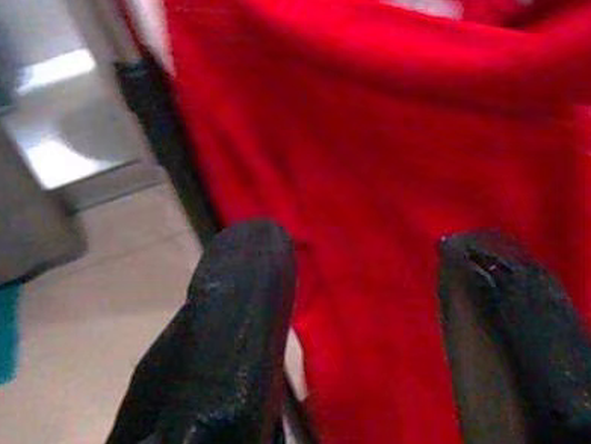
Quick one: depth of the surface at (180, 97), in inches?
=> 13.7 in.
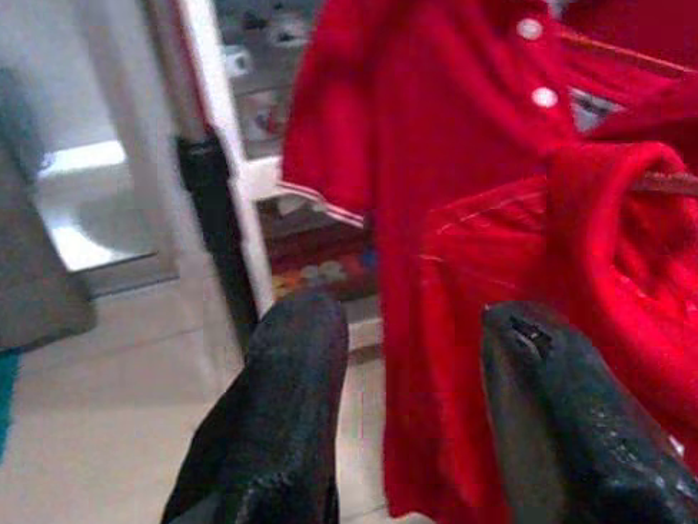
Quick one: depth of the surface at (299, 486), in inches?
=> 2.4 in.
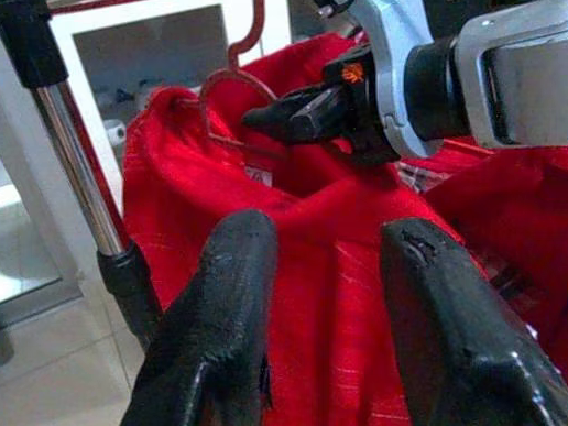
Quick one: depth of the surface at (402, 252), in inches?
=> 3.2 in.
